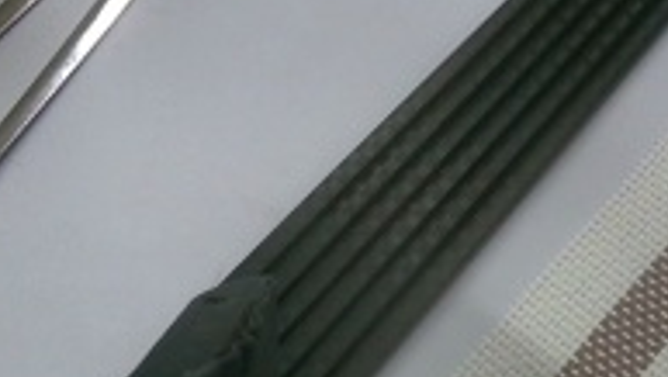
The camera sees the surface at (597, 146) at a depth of 5.9 in.
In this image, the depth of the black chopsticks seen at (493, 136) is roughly 6.0 in.
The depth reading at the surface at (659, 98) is 5.9 in.
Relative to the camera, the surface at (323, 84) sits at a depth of 6.6 in.
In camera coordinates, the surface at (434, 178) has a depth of 5.9 in.
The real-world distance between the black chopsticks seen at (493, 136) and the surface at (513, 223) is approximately 0.7 in.
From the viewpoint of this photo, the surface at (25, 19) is 7.5 in away.
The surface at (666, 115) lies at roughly 5.9 in from the camera.
